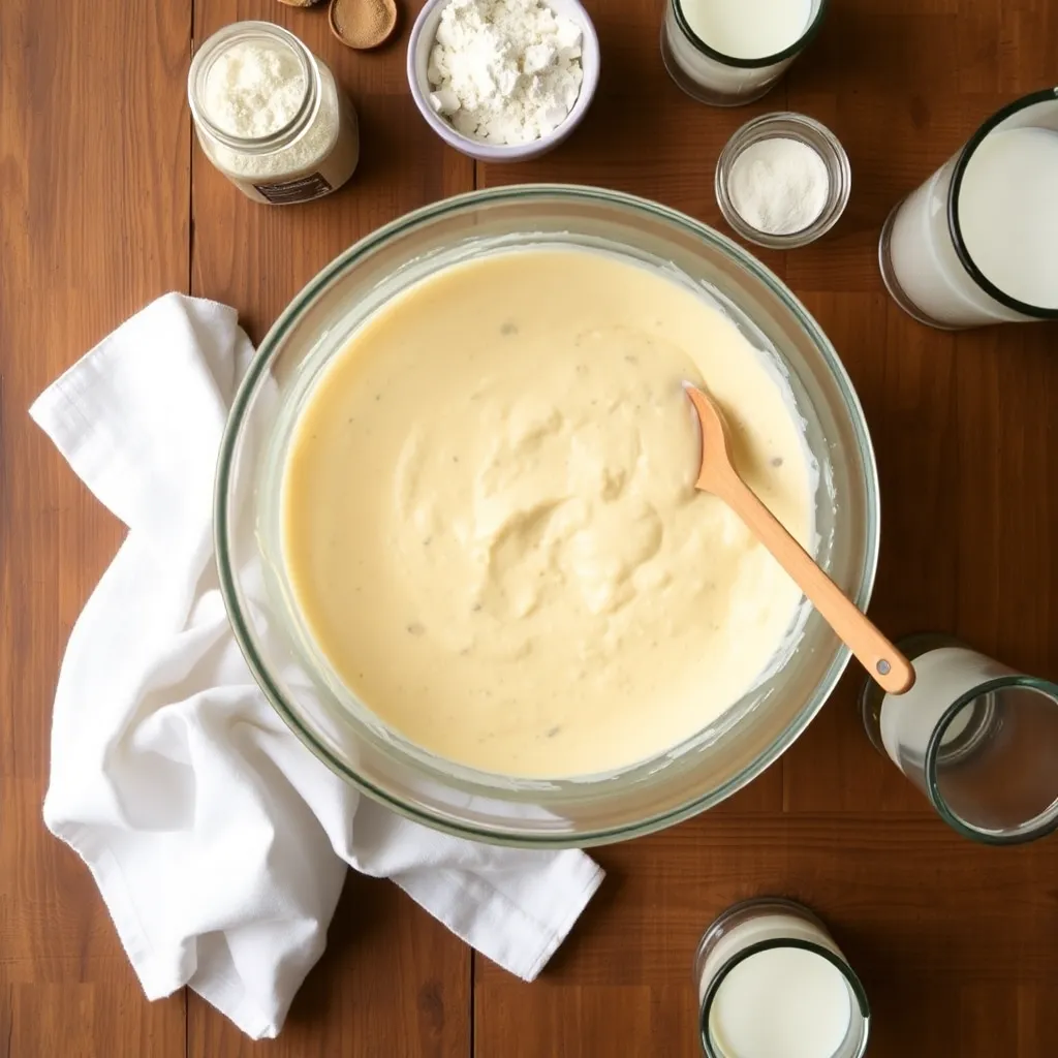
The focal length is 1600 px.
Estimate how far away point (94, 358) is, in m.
0.697
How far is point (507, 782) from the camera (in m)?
0.657
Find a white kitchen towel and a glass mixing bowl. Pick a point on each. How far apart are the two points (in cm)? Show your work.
White kitchen towel: pixel (206, 728), depth ≈ 67.9 cm
Glass mixing bowl: pixel (296, 646), depth ≈ 65.7 cm
Offset in the image plane ≈ 5.5 cm
Depth offset = 67.9 − 65.7 = 2.2 cm
Total distance = √(offset in the image plane² + depth offset²) = √(5.5² + 2.2²) = 5.9 cm
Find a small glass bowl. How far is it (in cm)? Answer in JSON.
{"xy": [810, 139], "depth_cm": 68.7}
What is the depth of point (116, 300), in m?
0.707
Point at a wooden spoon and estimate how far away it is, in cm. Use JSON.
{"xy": [794, 555], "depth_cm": 60.7}
